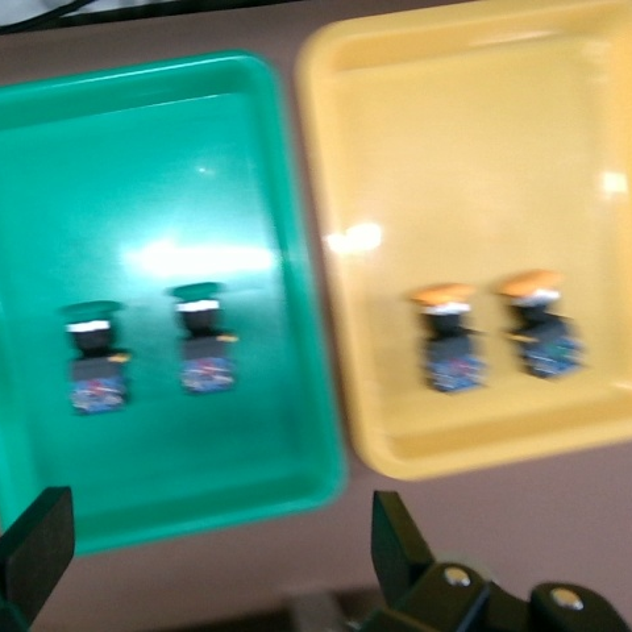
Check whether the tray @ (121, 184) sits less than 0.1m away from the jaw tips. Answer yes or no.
No
